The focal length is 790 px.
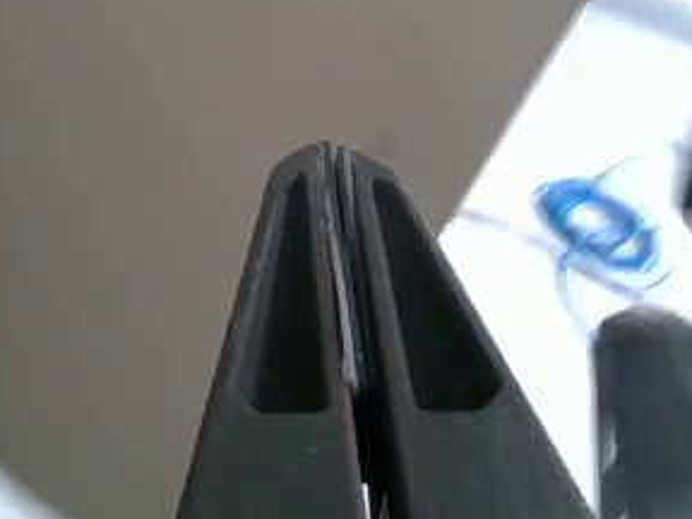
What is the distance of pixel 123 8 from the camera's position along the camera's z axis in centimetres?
39.9

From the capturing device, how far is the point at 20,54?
435 mm

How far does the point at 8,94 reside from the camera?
17.90 inches

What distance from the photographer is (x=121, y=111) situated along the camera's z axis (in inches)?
17.21

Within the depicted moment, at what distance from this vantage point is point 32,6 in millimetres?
415

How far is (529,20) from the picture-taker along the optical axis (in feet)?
1.09
